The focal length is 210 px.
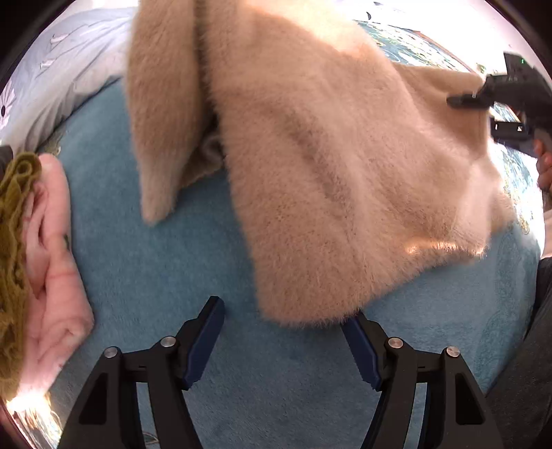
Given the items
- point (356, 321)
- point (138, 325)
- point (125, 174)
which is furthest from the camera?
point (125, 174)

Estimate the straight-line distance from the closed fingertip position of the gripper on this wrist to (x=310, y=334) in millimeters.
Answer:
33

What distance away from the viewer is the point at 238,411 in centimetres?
11.0

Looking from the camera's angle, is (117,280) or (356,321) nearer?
(356,321)

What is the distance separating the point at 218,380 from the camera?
0.116 meters

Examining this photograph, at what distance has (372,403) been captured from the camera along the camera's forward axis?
0.111m

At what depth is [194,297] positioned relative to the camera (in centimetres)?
13.3

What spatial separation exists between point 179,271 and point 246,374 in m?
0.084

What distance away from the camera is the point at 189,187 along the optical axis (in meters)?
0.156

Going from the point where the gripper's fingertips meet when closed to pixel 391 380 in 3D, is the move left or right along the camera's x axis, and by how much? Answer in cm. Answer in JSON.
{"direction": "right", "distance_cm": 3.7}

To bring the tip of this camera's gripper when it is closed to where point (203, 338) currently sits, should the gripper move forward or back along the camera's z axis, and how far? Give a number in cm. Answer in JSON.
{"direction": "back", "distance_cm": 4.9}

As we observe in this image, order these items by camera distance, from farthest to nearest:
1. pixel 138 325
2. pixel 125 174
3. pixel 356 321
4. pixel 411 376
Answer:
pixel 125 174, pixel 138 325, pixel 356 321, pixel 411 376

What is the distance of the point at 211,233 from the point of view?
146 mm

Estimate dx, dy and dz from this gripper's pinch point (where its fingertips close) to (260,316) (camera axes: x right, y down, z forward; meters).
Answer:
(-0.011, 0.014, 0.000)

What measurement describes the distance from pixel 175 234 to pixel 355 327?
13.4 cm

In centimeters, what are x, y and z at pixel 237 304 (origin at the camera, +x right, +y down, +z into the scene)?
(-2.7, 4.1, 13.3)

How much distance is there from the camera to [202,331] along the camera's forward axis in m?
0.082

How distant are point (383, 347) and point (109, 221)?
0.215 metres

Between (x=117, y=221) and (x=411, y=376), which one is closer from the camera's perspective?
(x=411, y=376)

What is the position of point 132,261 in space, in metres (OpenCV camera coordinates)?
(-0.115, 0.017, 0.137)

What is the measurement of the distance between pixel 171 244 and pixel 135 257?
0.115ft

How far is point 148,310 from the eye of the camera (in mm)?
128

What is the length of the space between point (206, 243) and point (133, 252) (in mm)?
65

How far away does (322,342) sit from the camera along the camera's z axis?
0.413 feet

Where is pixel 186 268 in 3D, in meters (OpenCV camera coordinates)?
(-0.065, 0.019, 0.139)

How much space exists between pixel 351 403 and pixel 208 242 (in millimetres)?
155
